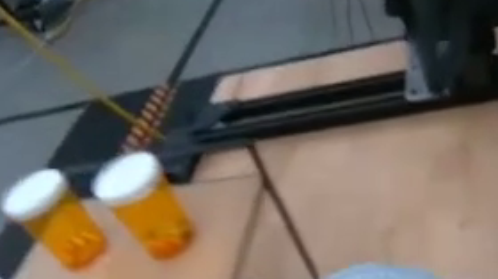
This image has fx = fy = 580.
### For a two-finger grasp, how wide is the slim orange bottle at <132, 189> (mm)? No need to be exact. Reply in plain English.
A gripper closing on the slim orange bottle at <132, 189> needs an opening of about 38 mm.

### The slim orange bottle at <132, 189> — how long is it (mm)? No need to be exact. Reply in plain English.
The longest visible dimension of the slim orange bottle at <132, 189> is 77 mm.

